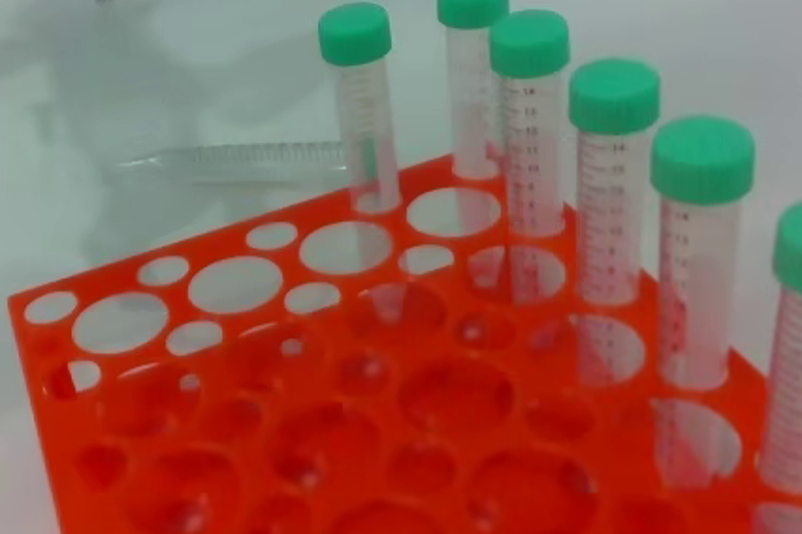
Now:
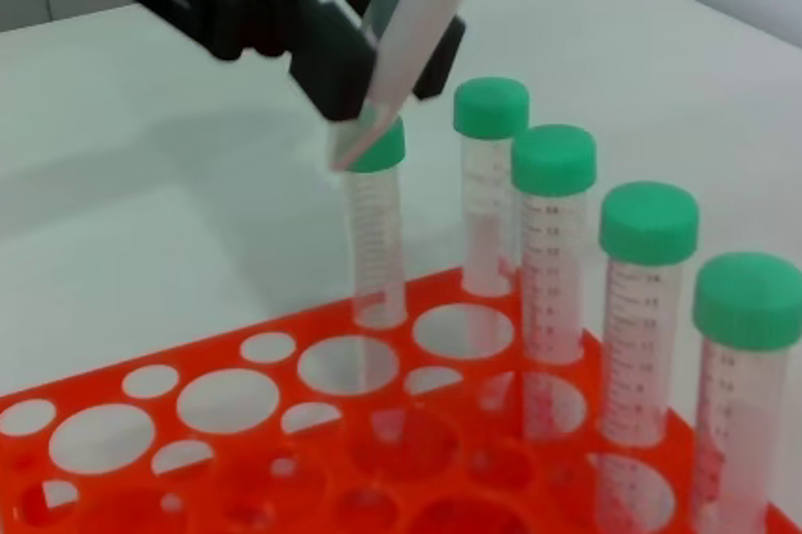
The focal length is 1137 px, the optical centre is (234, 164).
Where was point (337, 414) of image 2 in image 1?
[336, 292]
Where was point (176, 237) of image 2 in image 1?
[187, 143]
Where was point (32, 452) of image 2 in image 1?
[57, 337]
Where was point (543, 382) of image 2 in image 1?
[528, 255]
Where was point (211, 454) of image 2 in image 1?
[221, 332]
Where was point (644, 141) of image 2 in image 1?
[640, 30]
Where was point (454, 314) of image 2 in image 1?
[446, 198]
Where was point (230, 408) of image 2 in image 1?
[238, 293]
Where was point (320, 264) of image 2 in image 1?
[325, 161]
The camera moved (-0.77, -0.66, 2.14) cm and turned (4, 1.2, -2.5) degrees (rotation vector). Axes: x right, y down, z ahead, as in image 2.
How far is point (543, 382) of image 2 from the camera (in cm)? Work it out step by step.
In image 1: (528, 255)
Lens distortion: small
Without the rotation = (528, 255) rotated by (-4, -1.2, 2.5) degrees = (499, 347)
Parallax in x = 499 − 543 = -44 px
Pixels from centre = 499 − 234 = 265 px
Depth = (focal length × move right − pixels from centre × move ahead) / parallax = (1137 × (-0.77) − 265 × 2.14) / (-44) = (-875.49 − 567.1) / (-44) = -1442.59 / (-44) = 32.8 cm
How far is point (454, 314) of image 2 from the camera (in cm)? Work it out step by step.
In image 1: (446, 198)
Lens distortion: small
Without the rotation = (446, 198) rotated by (-4, -1.2, 2.5) degrees = (419, 286)
Parallax in x = 419 − 454 = -35 px
Pixels from centre = 419 − 234 = 185 px
Depth = (focal length × move right − pixels from centre × move ahead) / parallax = (1137 × (-0.77) − 185 × 2.14) / (-35) = (-875.49 − 395.9) / (-35) = -1271.39 / (-35) = 36.3 cm
